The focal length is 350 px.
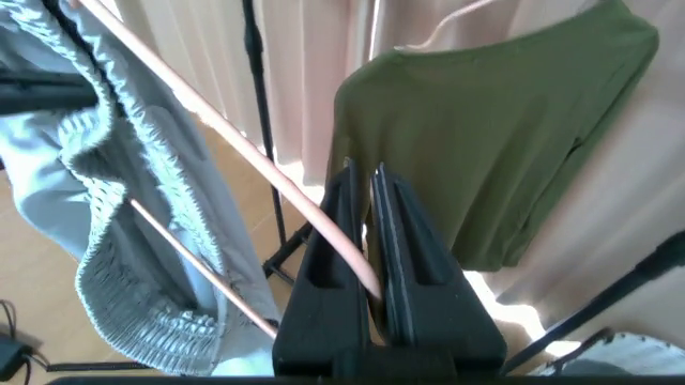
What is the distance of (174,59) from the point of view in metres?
1.13

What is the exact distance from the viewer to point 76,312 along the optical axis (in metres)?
1.12

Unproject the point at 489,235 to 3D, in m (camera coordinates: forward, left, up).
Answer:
(0.647, -0.277, -0.082)

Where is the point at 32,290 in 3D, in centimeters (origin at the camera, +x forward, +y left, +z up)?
(116.2, 104.3, -33.4)

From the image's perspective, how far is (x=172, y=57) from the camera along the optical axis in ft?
3.72

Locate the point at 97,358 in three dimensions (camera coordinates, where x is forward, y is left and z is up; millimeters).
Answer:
(1041, 736, -506)

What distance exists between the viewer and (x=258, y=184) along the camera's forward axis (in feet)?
4.33

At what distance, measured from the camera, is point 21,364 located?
1.01 meters

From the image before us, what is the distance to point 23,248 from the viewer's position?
1253 millimetres

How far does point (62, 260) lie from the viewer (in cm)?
122.6

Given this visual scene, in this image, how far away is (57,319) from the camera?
1.11m

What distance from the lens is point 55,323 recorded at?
1.10m
